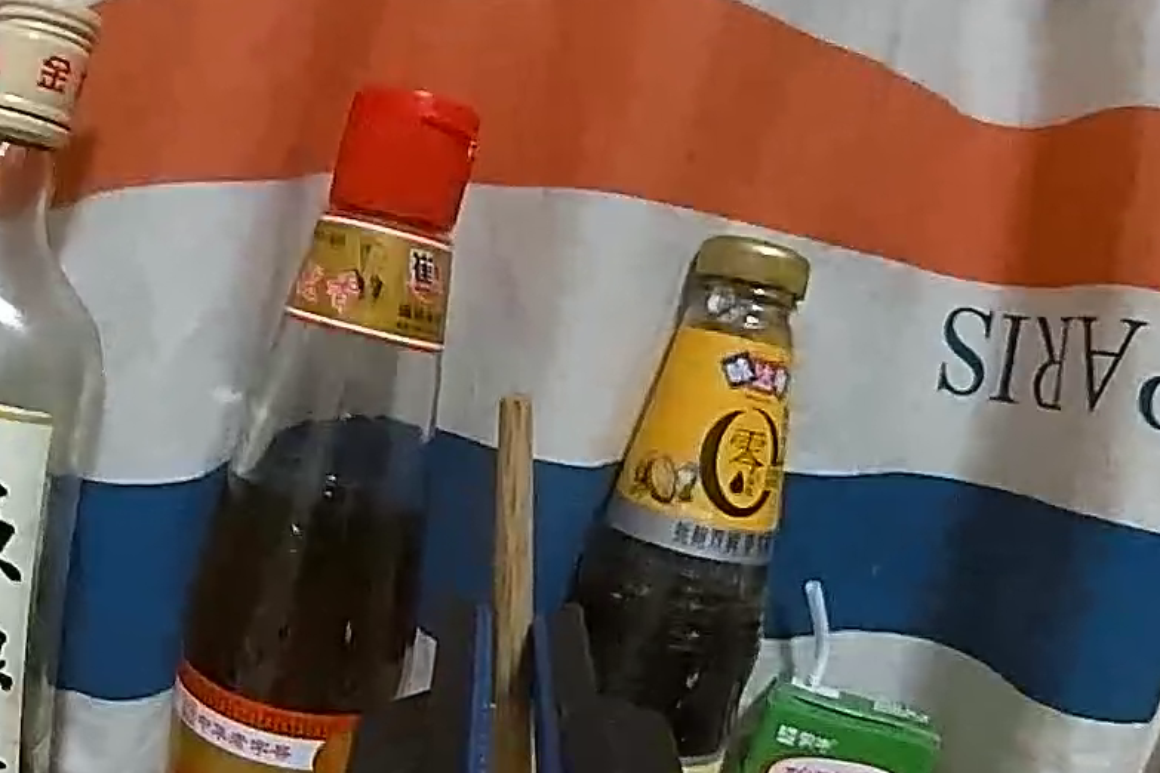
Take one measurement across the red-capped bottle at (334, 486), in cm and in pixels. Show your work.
Physical span ≈ 5.0 cm
Edge pixels: (230, 465), (422, 504)
Apparent span = √((422 - 230)² + (504 - 465)²) = 196 px
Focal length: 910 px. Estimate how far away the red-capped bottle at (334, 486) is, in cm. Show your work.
Distance = focal length · physical span / apparent span = 910 · 5.0 / 196 = 23.2 cm
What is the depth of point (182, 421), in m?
0.227
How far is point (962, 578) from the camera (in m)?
0.315
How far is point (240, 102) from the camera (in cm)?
21.9
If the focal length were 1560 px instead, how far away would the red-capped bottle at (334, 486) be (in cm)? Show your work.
Distance = focal length · physical span / apparent span = 1560 · 5.0 / 196 = 39.8 cm
